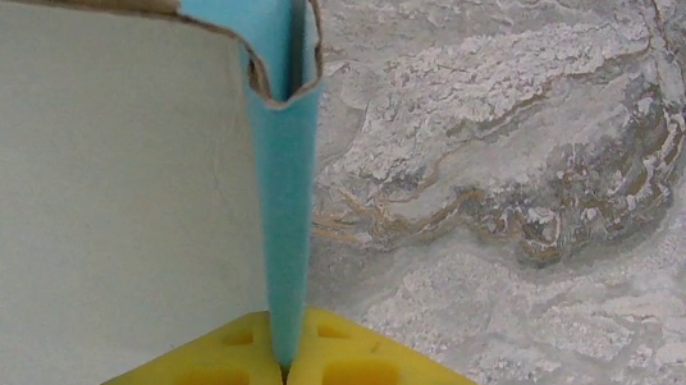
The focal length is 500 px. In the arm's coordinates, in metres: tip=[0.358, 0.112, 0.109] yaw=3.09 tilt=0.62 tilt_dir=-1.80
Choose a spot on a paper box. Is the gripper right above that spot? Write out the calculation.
Paper box: pixel (50, 196)
Spot straight below the gripper: (251, 288)
Error right in the picture ≈ -0.058 m
Error up in the picture ≈ 0.031 m
Picture right, in the arm's axes = (cos(yaw), sin(yaw)) = (cos(3.09), sin(3.09)) = (-0.999, 0.052)
Picture up, in the arm's axes = (-sin(yaw), cos(yaw)) = (-0.052, -0.999)
Move = error right * picture right + error up * picture up = -0.058 * (-0.999, 0.052) + 0.031 * (-0.052, -0.999) = (0.056, -0.034) m
Target = tip + move = (0.358, 0.112) + (0.056, -0.034) = (0.414, 0.078) m
Length of the move = sqrt(0.056^2 + (-0.034)^2) = 0.066 m
Lined up (within 0.02 m)? 0.066 >= 0.02, so no
